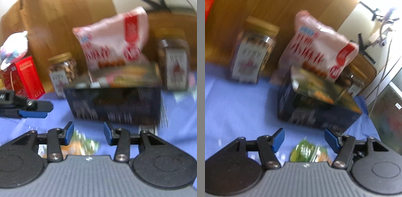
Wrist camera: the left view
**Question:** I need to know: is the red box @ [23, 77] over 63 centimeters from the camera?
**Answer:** No.

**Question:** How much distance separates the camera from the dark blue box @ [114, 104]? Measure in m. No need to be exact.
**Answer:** 0.20 meters.

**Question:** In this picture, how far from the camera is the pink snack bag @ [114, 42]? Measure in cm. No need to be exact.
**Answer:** 28 centimeters.

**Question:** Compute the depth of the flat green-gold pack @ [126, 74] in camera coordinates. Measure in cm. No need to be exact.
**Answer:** 22 centimeters.

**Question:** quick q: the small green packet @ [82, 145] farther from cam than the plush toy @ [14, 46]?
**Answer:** No.

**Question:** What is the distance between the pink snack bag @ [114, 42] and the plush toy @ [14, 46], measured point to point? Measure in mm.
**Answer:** 390 millimeters.

